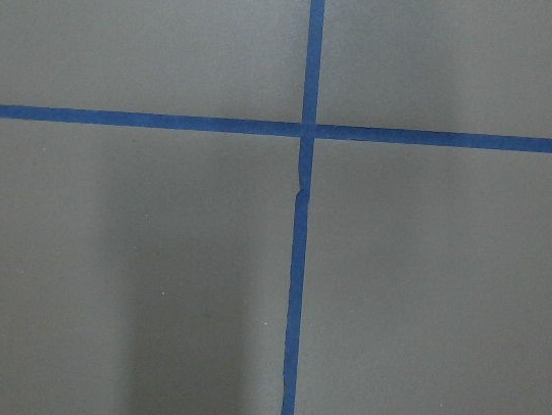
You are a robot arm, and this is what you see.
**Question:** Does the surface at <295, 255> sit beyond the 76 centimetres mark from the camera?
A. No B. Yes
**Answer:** A

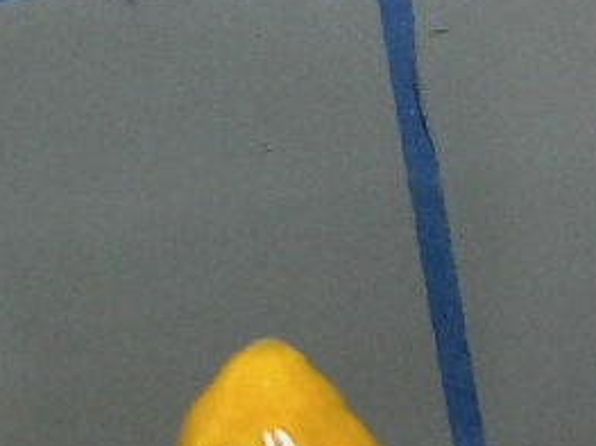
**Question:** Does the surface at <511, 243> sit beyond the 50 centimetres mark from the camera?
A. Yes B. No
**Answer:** B

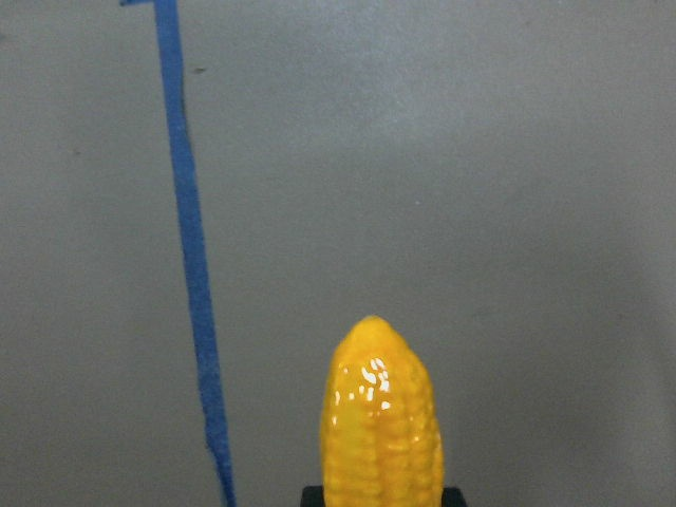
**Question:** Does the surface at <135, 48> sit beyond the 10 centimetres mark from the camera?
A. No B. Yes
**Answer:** B

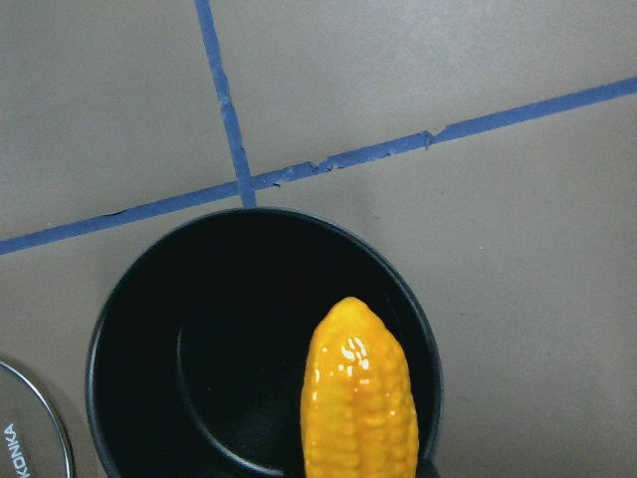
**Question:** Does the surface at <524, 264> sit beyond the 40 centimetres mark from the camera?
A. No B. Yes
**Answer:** A

